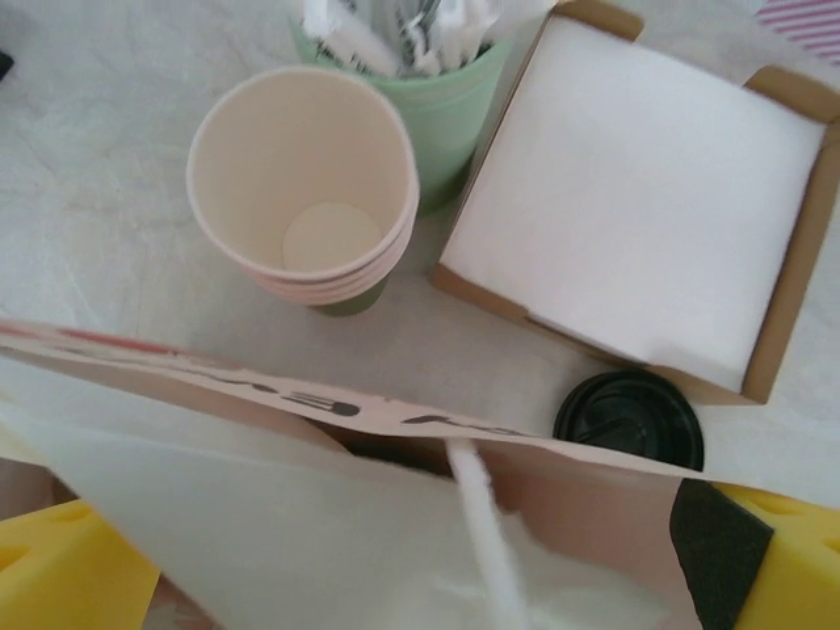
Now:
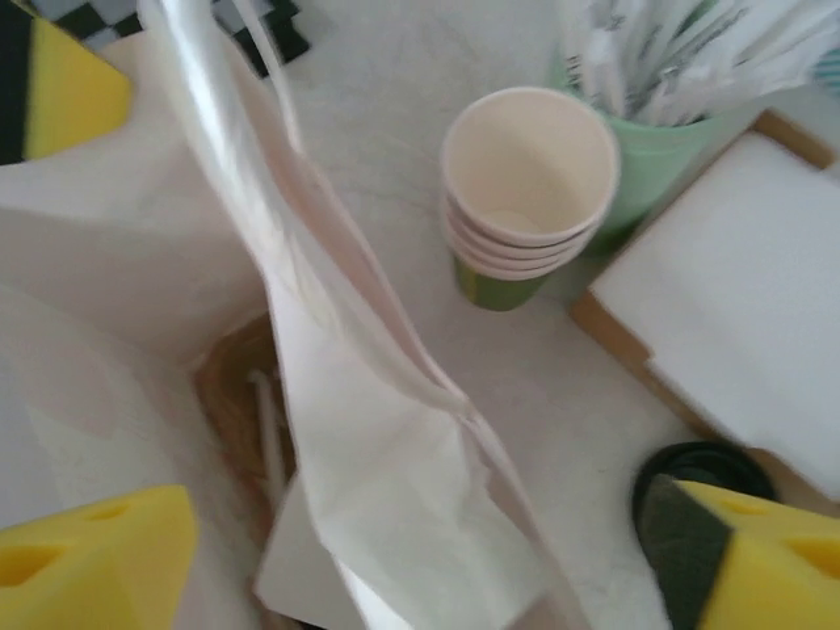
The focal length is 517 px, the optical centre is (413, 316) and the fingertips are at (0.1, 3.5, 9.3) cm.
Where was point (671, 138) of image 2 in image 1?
[463, 81]
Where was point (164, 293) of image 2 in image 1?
out of view
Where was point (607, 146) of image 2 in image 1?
[389, 115]
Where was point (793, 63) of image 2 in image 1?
out of view
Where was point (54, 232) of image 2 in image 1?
out of view
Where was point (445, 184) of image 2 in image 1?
[213, 241]
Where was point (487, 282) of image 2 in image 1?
[328, 306]
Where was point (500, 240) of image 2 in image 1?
[318, 281]
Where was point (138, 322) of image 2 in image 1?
out of view
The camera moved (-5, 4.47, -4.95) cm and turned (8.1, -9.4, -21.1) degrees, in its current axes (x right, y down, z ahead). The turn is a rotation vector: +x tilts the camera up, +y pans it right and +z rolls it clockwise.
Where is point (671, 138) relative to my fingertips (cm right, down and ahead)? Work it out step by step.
In image 1: (463, 81)
Lens distortion: small
With the camera's turn undone = (463, 81) rotated by (-8.1, 9.4, 21.1) degrees = (613, 203)
Disparity in y = 203 - 138 = 65 px
Pixels from centre = 203 - 316 = -113 px
Depth = (focal length · move down - pixels from centre · move ahead) / disparity = (517 · 4.47 - (-113) · (-4.95)) / 65 = (2310.99 - 559.35) / 65 = 1751.64 / 65 = 26.9 cm
Right of the camera ≈ 13.5 cm
Down from the camera ≈ -9.4 cm
Offset = (right, down, depth) - fingertips = (13.5, -9.4, 26.9) - (0.1, 3.5, 9.3) = (13.4, -12.9, 17.6) cm
Would the fingertips close on that exact spot? no
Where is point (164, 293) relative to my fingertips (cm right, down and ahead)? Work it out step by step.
In image 1: out of view, so can't triangulate
Estimated depth ≈ 24.4 cm
Right of the camera = (x - centre x) · depth / focal length = (164 - 413) · 24.4 / 517 = -11.8 cm
Down from the camera = (y - centre y) · depth / focal length = (293 - 316) · 24.4 / 517 = -1.1 cm
Offset = (right, down, depth) - fingertips = (-11.8, -1.1, 24.4) - (0.1, 3.5, 9.3) = (-11.9, -4.6, 15.1) cm
Would the fingertips close on that exact spot? no
